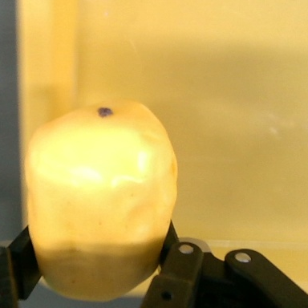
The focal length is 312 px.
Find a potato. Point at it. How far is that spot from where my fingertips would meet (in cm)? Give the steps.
Where the fingertips would meet: pixel (104, 236), depth ≈ 16.4 cm
Potato: pixel (100, 203), depth ≈ 9.9 cm
Forward = object depth - fingertip depth = 9.9 - 16.4 = -6.5 cm
Right of the fingertips ≈ 0.3 cm
Down from the fingertips ≈ -3.5 cm
Distance = sqrt(forward^2 + right^2 + down^2) = sqrt((-6.5)^2 + 0.3^2 + (-3.5)^2) = 7.4 cm
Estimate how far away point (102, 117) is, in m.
0.109
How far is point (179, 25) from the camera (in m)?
0.171
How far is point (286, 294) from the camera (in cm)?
9.0
